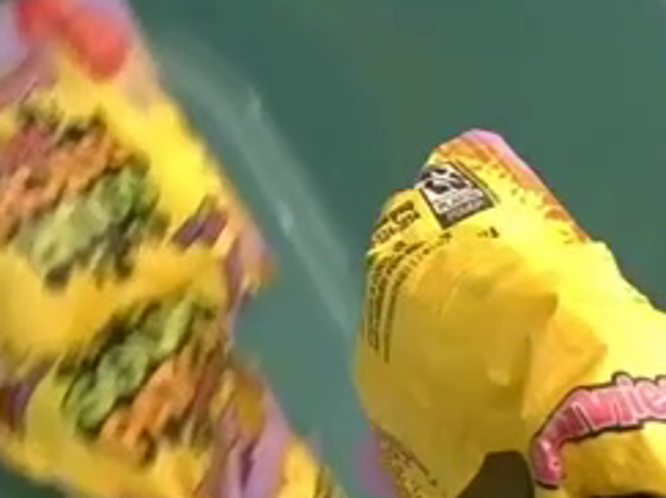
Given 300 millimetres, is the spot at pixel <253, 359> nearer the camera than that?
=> yes
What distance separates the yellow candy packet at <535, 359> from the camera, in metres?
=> I'd say 0.101 metres.
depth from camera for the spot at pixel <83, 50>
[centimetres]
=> 21.6 centimetres.
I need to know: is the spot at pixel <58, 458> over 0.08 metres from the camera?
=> yes
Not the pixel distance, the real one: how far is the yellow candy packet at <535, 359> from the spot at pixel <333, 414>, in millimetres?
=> About 141 millimetres, straight-line.
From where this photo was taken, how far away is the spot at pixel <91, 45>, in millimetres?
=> Maybe 217 millimetres.
